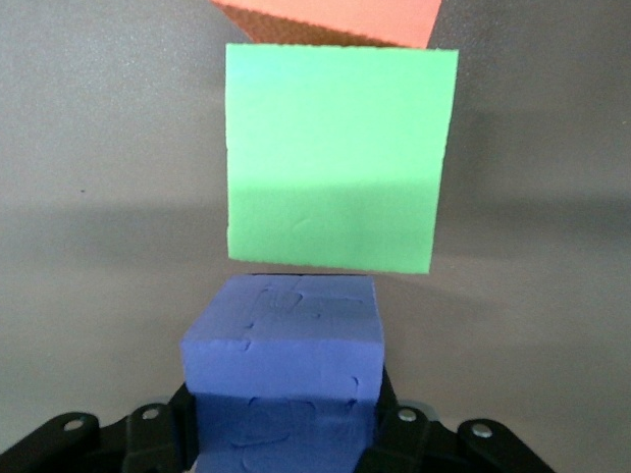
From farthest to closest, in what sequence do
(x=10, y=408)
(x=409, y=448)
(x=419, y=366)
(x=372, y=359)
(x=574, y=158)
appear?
(x=10, y=408) → (x=419, y=366) → (x=574, y=158) → (x=372, y=359) → (x=409, y=448)

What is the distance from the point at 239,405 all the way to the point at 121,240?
0.338ft

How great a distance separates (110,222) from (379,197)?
0.434 feet

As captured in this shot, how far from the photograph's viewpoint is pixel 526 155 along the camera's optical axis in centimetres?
15.9

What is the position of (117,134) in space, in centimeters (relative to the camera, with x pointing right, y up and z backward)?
(-8.6, 4.5, -17.2)

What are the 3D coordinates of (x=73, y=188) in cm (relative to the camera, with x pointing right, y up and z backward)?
(-11.0, 2.2, -17.9)

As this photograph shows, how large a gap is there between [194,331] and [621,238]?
6.84 inches

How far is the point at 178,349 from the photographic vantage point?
194mm

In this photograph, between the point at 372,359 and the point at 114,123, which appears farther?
the point at 114,123

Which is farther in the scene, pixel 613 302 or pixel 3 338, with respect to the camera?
pixel 3 338

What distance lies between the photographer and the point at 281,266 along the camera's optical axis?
0.18m

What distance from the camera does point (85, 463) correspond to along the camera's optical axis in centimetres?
10.0

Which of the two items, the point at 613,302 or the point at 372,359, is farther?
the point at 613,302

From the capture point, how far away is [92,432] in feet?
0.34

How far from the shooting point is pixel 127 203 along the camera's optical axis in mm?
179

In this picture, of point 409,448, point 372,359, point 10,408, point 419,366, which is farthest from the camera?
point 10,408

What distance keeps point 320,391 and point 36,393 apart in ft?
0.58

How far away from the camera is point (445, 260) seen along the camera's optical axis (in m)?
0.17

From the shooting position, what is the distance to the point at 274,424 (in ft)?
0.41

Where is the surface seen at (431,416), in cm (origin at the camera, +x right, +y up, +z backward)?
(5.6, -8.7, -19.0)

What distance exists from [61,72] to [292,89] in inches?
4.75

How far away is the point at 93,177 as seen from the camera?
0.18 metres

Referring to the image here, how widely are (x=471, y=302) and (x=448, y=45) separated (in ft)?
0.35
